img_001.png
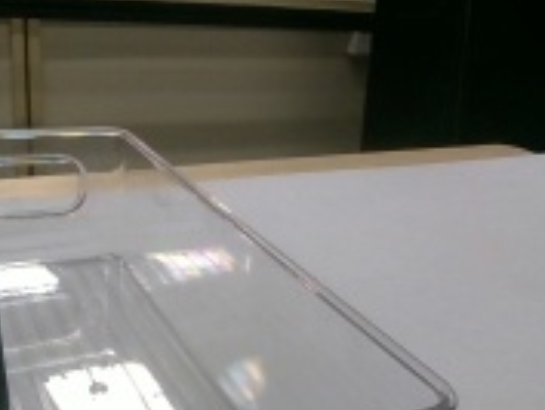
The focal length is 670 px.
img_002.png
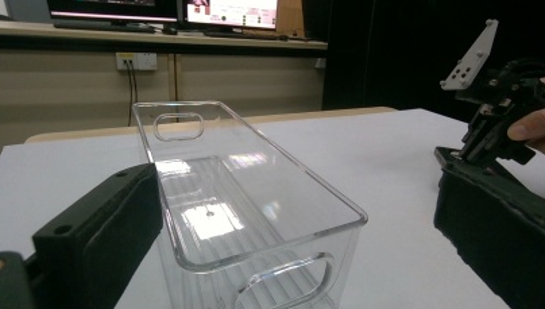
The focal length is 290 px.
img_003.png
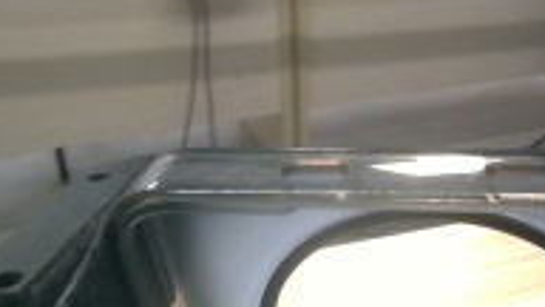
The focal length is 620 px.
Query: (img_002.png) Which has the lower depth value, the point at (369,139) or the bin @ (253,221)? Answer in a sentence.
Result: Measured from the camera, the closer of the point at (369,139) and the bin @ (253,221) is the bin @ (253,221).
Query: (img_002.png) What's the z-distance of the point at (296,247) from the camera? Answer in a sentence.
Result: Relative to the camera, the point at (296,247) sits at a depth of 13.9 cm.
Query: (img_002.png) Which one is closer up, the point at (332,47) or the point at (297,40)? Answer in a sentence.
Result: Between the point at (332,47) and the point at (297,40), the lens is nearest to the point at (332,47).
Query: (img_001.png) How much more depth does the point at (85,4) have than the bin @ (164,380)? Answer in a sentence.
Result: The depth of the point at (85,4) exceeds that of the bin @ (164,380) by 105.1 cm.
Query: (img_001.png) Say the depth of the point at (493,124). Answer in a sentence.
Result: From the lens, the point at (493,124) is about 173.2 cm away.
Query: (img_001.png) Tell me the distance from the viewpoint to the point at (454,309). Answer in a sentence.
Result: The distance from the camera to the point at (454,309) is 36.1 cm.
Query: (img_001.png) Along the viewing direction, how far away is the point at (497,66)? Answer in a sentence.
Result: The camera's distance to the point at (497,66) comes out to 166.3 cm.
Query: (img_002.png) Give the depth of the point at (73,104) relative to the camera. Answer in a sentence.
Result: Relative to the camera, the point at (73,104) sits at a depth of 127.9 cm.
